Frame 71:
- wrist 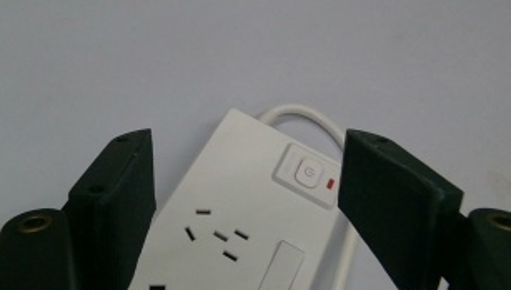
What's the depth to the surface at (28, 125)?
about 22.0 centimetres
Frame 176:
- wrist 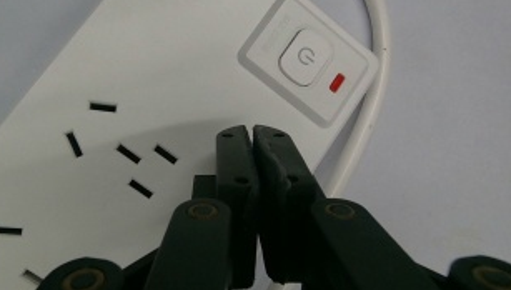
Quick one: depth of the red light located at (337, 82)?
about 12.4 centimetres
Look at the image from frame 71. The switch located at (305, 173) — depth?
about 21.2 centimetres
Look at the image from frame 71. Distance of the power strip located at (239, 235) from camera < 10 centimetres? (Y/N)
N
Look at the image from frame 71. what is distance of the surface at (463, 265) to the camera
about 7.5 centimetres
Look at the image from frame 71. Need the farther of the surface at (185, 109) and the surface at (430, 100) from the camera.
the surface at (430, 100)
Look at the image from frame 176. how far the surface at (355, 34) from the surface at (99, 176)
about 11.6 centimetres
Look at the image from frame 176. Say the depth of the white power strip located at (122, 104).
about 10.6 centimetres
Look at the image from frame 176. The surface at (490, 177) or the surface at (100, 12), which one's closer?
the surface at (100, 12)
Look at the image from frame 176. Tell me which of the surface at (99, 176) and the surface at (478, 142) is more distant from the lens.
the surface at (478, 142)
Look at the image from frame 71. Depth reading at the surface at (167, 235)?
about 18.1 centimetres
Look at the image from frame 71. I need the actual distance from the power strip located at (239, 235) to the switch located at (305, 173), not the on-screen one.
about 5.4 centimetres
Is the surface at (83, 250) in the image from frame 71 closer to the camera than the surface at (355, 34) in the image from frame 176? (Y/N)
Y
